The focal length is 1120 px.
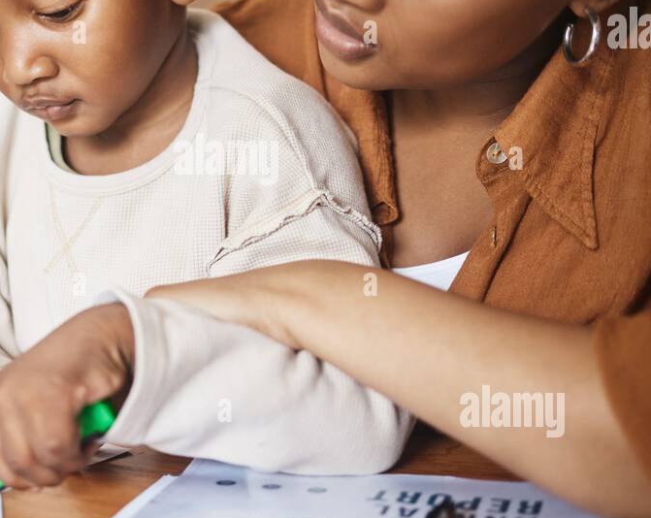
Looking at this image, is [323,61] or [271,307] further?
[323,61]

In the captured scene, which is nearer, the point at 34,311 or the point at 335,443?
the point at 335,443

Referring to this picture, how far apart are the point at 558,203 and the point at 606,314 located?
9 centimetres

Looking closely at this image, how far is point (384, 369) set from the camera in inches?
26.3

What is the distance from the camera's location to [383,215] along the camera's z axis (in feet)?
2.97

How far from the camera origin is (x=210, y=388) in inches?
26.7

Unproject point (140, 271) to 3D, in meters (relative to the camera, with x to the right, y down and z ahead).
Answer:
(-0.14, 0.01, 0.84)

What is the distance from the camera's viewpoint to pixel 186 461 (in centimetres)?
74

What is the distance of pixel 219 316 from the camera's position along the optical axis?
69 centimetres

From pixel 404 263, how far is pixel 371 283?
0.78 feet

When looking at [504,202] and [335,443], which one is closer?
[335,443]

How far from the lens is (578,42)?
0.83 metres

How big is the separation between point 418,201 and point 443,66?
0.20 metres

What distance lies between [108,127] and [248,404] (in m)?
0.31

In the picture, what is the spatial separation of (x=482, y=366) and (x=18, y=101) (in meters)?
0.39

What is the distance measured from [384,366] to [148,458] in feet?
0.61

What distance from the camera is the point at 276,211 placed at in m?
0.81

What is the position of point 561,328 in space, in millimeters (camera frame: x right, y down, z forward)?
(135, 39, 663)

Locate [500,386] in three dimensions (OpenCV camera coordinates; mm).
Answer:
(97, 71, 643)

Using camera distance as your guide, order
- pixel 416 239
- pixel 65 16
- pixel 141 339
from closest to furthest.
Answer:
pixel 141 339 < pixel 65 16 < pixel 416 239

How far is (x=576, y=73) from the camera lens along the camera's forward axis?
2.77 ft

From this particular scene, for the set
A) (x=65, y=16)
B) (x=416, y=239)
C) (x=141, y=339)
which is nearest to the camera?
(x=141, y=339)

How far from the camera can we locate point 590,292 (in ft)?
2.75
